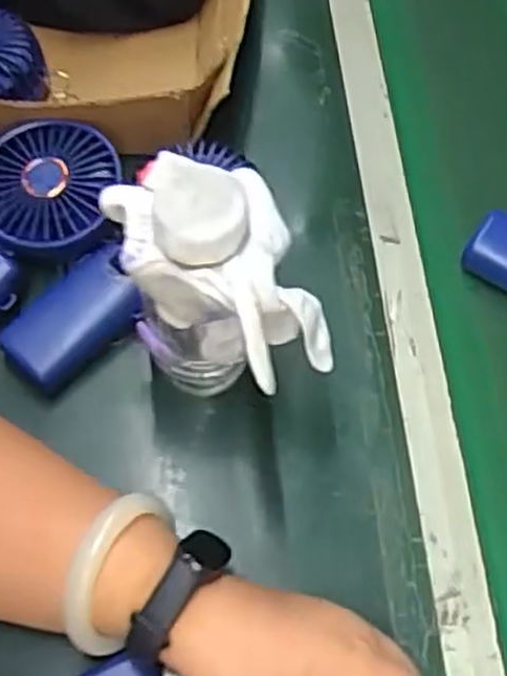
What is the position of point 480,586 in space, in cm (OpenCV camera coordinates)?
(11.9, 13.0, 44.4)

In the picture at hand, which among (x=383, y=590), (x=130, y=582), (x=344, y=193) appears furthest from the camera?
(x=344, y=193)

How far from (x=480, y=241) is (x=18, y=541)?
0.327 m

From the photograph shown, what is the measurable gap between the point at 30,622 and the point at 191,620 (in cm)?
8.5

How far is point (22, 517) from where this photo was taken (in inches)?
14.82

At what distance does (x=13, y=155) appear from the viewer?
0.491 m

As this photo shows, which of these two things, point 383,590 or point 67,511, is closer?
point 67,511

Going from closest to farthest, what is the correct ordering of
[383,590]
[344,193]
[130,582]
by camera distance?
[130,582] → [383,590] → [344,193]

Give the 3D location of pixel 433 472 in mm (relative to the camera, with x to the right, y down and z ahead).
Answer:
(101, 75, 472)

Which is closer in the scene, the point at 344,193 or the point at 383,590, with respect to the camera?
the point at 383,590

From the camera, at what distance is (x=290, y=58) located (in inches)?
22.85

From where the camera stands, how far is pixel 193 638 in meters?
0.361

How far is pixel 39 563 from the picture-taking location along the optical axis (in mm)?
378

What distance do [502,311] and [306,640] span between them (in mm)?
260

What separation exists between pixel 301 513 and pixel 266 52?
0.333 meters

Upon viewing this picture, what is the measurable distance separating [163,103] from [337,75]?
0.458ft

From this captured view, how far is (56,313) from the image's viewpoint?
0.459 meters

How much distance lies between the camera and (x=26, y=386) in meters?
0.470

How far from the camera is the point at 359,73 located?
0.577 m

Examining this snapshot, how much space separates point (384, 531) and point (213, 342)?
143mm

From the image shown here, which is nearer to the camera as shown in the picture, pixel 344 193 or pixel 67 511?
pixel 67 511

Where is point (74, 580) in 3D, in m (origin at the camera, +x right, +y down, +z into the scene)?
(-0.082, 0.111, 0.380)

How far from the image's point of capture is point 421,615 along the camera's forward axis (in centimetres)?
43.2
